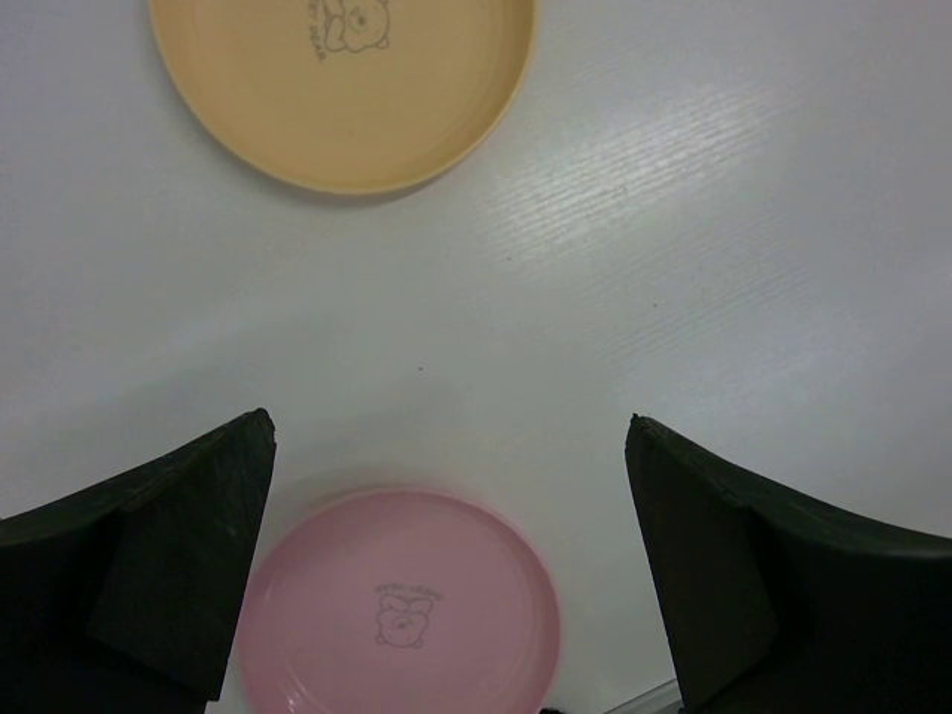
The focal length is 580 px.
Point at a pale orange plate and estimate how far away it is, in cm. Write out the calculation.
Position in the image: (338, 95)
Opposite edges: (183, 96), (512, 96)
Size in pixels = 512 - 183 = 329 px
Physical size ≈ 17.5 cm
Depth = focal length · physical size / size in pixels = 580 · 17.5 / 329 = 30.9 cm
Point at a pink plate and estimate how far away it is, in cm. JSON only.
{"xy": [402, 603], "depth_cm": 36.7}
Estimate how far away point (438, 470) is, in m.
0.360
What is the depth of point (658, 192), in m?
0.351
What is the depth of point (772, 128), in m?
0.352
